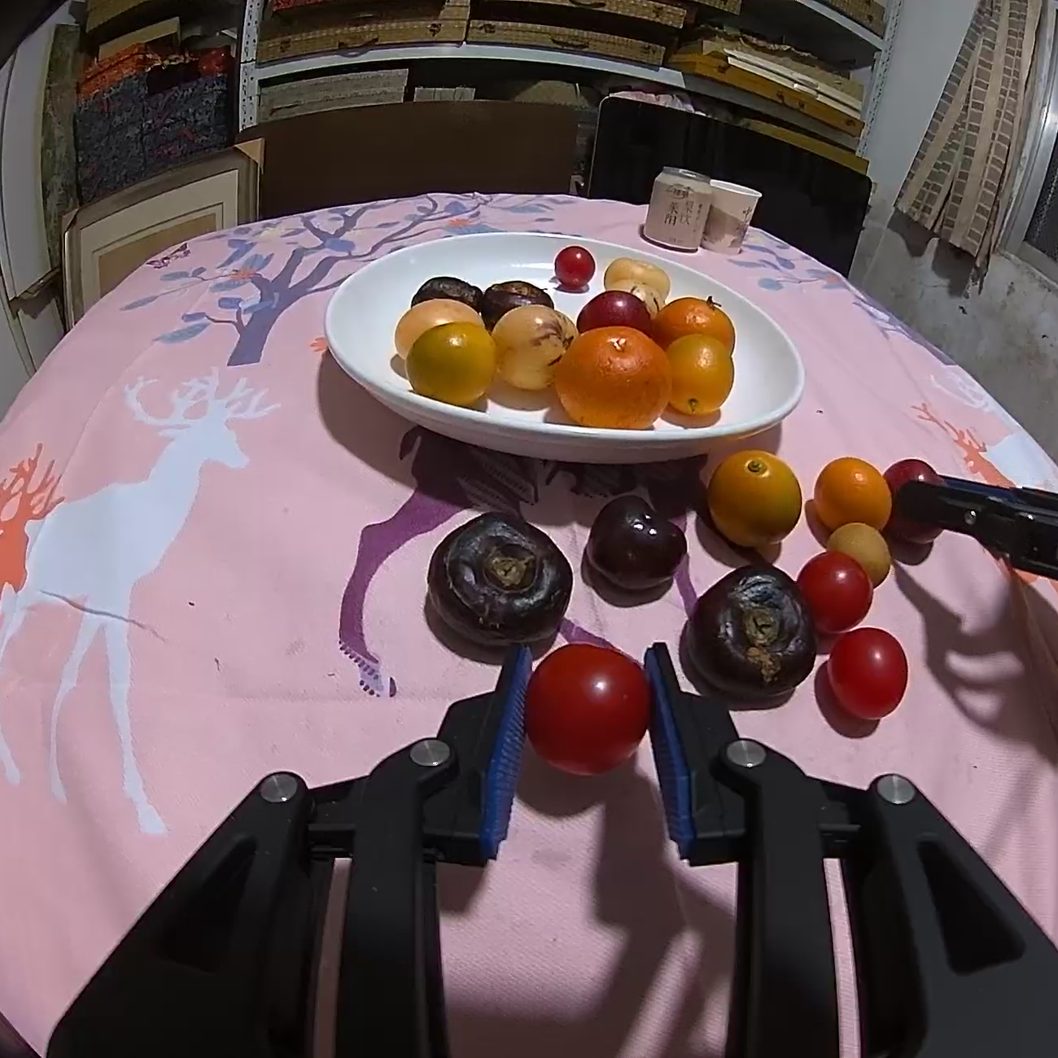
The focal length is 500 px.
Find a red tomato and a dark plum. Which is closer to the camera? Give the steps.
Red tomato: at (588, 707), depth ≈ 10.0 cm
Dark plum: at (636, 542), depth ≈ 16.0 cm
Depths: 10.0 < 16.0
Closer to the camera: red tomato
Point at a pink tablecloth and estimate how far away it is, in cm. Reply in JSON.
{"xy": [186, 571], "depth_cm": 13.9}
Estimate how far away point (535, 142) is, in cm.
100.9
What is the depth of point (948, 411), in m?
0.334
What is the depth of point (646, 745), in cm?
13.4
